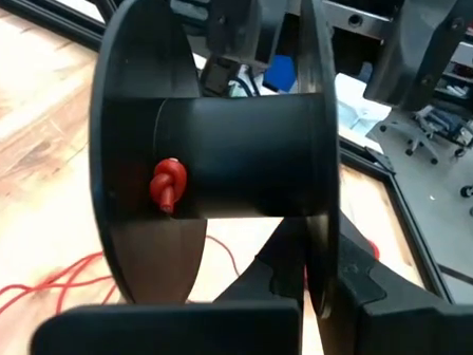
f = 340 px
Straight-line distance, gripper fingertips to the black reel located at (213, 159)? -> 40 mm
